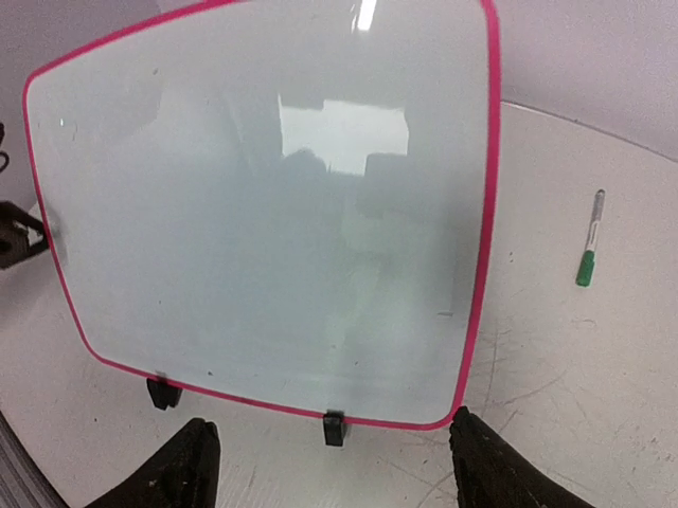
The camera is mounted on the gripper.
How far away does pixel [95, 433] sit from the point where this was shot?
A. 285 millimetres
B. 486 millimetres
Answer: A
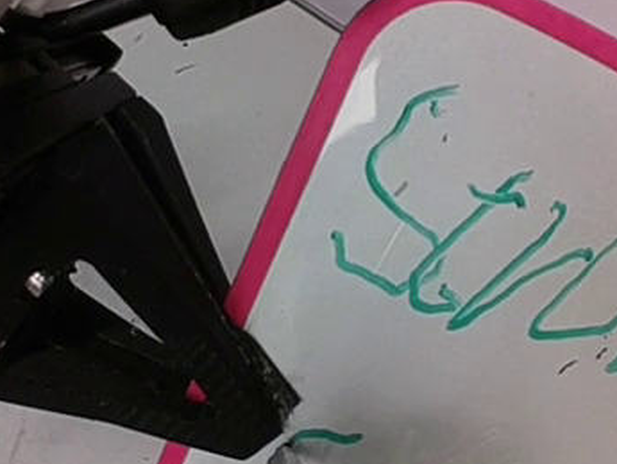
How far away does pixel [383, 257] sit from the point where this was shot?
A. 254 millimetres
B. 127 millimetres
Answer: B
